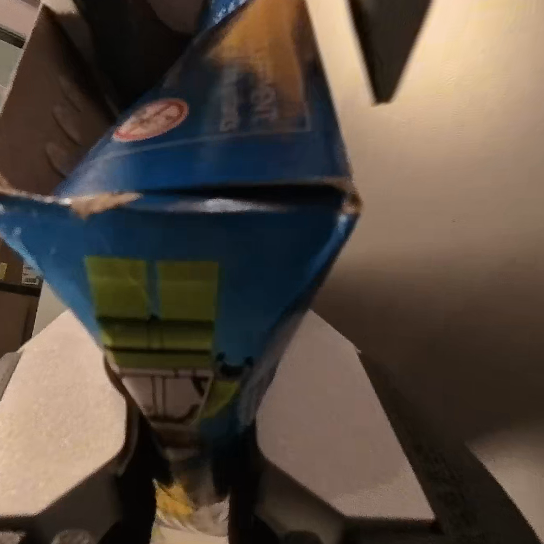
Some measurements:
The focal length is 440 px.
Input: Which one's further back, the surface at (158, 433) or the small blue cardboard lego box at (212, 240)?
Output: the surface at (158, 433)
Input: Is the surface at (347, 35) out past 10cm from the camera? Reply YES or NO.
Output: YES
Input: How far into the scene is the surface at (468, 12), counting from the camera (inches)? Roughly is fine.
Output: 8in
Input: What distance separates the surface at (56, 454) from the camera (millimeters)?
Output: 64mm
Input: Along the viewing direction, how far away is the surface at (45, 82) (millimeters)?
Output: 76mm
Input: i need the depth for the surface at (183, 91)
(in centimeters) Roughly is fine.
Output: 7cm
